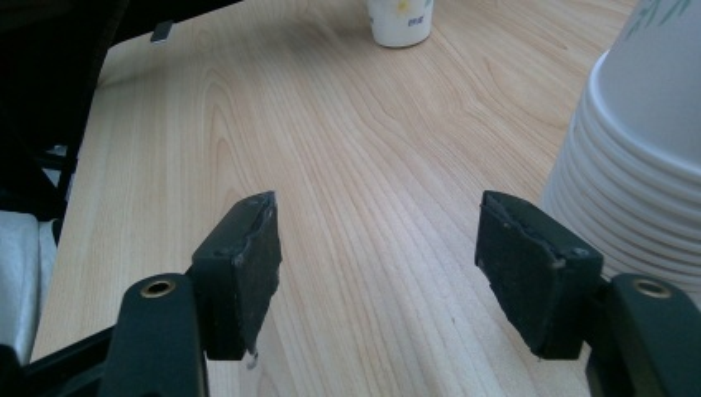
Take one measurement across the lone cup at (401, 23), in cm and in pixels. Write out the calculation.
Real size: about 5.4 cm
Opposite edges: (371, 23), (432, 23)
Size in the image = 432 - 371 = 61 px
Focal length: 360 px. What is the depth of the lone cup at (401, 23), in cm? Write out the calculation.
Distance from the camera = focal length * real size / size in the image = 360 * 5.4 / 61 = 31.9 cm
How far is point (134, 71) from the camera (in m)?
0.390
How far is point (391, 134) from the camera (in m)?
0.259
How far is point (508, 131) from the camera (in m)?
0.242
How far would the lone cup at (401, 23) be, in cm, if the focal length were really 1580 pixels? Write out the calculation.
Distance from the camera = focal length * real size / size in the image = 1580 * 5.4 / 61 = 139.9 cm
